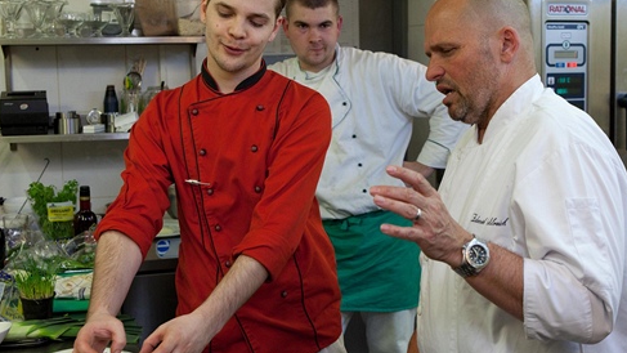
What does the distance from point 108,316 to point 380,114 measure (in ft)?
6.03

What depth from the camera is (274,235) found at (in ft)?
5.71

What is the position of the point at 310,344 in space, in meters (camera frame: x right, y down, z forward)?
(-0.01, 0.40, 1.99)

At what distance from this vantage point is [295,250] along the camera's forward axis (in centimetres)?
194

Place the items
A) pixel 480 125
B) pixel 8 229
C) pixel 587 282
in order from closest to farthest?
pixel 587 282 → pixel 480 125 → pixel 8 229

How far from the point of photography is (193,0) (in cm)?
349

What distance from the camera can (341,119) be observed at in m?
3.25

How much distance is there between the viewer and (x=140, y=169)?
6.24ft

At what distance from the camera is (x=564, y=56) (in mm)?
3509

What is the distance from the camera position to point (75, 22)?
336 centimetres

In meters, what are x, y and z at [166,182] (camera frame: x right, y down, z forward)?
(-0.34, 0.01, 1.93)

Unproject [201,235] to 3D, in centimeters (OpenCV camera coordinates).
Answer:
(-25, 13, 191)

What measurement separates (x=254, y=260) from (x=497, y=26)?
0.69 m

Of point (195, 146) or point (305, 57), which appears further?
point (305, 57)

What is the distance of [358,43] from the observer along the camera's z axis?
4.24 meters

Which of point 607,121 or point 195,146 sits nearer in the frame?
point 195,146

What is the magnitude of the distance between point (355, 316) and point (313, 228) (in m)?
1.99

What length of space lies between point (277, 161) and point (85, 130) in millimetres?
1781

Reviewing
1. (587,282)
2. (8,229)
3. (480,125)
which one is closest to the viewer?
(587,282)

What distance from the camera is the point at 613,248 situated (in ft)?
4.81

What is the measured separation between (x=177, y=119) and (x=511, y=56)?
2.54ft

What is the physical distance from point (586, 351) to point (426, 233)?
43 centimetres
